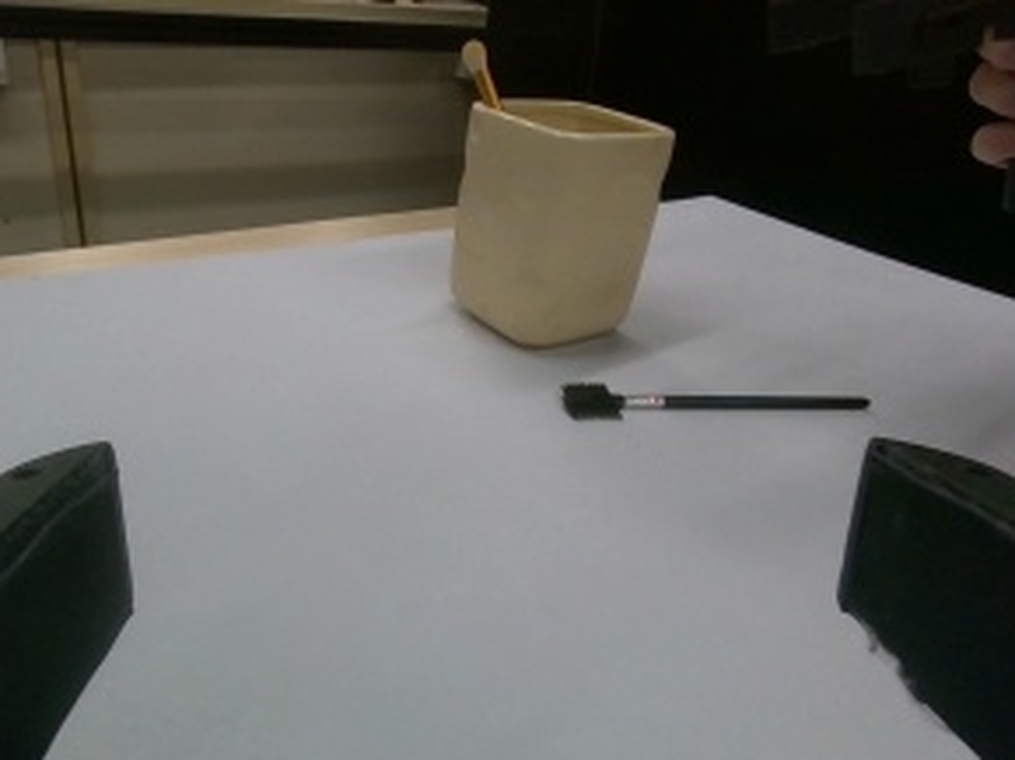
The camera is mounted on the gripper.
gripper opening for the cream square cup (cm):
10.0
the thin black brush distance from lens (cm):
36.4
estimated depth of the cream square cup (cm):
35.9
